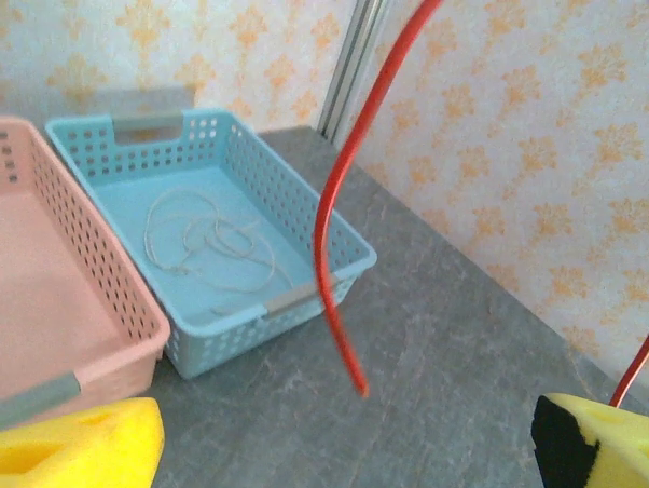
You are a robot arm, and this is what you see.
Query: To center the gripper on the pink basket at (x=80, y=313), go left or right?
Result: Left
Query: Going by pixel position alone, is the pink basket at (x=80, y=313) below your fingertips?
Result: No
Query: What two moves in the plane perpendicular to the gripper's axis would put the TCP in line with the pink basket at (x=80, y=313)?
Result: Left: 23.1 centimeters and down: 12.9 centimeters
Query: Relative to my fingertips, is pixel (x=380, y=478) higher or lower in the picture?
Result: Lower
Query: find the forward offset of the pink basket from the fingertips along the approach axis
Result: 23.7 centimeters
